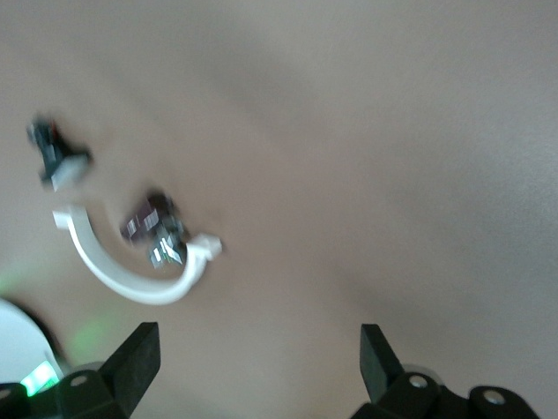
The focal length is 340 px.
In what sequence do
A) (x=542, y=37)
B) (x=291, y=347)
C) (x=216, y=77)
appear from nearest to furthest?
1. (x=542, y=37)
2. (x=216, y=77)
3. (x=291, y=347)

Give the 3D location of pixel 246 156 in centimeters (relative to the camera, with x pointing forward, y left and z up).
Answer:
(31.0, 2.9, 4.8)

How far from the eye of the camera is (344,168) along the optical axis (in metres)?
0.288

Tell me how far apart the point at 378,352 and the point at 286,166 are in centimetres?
20.3

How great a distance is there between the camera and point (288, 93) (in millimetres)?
276

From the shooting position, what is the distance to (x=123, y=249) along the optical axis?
0.405 meters

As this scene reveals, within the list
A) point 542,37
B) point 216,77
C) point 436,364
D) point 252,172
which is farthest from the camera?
point 436,364

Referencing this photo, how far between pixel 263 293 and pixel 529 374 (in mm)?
269

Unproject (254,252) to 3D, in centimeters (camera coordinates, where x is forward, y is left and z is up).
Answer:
(35.1, 2.5, -4.4)

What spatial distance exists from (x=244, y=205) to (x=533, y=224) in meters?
0.243

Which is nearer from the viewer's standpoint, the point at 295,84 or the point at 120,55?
the point at 295,84

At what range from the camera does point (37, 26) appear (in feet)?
1.035

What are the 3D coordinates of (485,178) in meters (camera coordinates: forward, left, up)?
(0.260, -0.159, 0.024)

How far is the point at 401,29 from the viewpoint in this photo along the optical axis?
0.236 meters

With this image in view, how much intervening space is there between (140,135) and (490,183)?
310 millimetres

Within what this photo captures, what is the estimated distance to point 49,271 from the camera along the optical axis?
46.2 cm

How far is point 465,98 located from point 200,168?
8.99 inches

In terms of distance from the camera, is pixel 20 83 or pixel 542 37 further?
pixel 20 83

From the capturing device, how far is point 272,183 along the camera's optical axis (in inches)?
12.35

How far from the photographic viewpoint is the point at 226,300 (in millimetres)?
390

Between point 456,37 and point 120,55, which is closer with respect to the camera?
point 456,37

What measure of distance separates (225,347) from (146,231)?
0.596ft

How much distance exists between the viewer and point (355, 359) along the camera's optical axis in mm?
373
